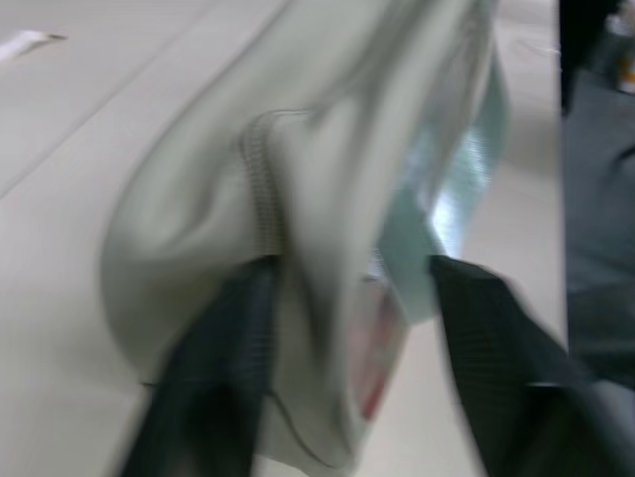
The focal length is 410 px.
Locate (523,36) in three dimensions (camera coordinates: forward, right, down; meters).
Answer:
(0.467, 0.239, -0.234)

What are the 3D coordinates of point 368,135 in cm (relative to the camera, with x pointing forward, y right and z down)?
(9.8, 1.2, -2.5)

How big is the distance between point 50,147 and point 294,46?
0.26 m

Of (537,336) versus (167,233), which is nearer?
(537,336)

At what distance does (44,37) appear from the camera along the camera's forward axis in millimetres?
398

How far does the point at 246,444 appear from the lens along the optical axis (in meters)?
0.07

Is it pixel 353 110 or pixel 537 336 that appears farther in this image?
pixel 353 110

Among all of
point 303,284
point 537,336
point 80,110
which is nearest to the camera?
point 537,336

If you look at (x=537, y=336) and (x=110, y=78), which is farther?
(x=110, y=78)

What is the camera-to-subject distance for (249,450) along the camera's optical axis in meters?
0.07

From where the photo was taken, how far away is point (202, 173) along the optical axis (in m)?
0.11

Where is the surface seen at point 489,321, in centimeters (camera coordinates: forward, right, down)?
(7.1, 3.0, 1.5)

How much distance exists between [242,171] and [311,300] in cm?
3.8

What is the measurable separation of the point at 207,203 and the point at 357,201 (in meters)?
0.04

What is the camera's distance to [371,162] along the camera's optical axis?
0.10 meters

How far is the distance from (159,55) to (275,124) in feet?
1.19

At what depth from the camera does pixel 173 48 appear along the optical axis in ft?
1.32

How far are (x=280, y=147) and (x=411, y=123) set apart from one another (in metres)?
0.04

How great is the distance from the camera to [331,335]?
0.09 metres

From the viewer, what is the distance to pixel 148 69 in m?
0.38

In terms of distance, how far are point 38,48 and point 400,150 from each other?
17.54 inches

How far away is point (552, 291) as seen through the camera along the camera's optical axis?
0.25 meters

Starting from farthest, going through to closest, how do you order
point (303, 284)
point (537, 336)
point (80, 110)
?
point (80, 110) > point (303, 284) > point (537, 336)
